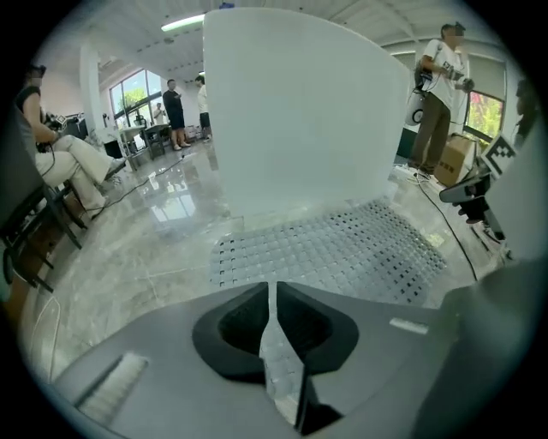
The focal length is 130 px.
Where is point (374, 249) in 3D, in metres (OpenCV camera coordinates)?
(0.269, 0.081, 0.289)

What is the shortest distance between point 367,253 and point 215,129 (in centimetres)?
48.4

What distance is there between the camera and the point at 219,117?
0.779 ft

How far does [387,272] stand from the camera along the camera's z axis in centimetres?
23.9

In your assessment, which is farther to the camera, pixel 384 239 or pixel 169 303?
pixel 384 239

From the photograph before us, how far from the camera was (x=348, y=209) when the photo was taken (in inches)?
16.72

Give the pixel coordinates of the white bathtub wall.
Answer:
(300,112)

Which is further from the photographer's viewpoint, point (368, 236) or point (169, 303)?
point (368, 236)

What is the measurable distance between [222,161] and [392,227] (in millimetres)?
565

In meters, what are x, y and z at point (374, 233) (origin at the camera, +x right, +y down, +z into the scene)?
(0.305, 0.043, 0.332)

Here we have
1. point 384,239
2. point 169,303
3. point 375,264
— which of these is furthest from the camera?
point 384,239

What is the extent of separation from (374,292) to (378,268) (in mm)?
66

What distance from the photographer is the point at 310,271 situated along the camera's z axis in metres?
0.263

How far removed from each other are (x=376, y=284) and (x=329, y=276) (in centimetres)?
11.3

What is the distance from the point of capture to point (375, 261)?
0.870 feet

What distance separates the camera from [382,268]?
247 mm

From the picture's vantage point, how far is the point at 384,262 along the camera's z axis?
258 mm

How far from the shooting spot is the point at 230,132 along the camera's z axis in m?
0.266
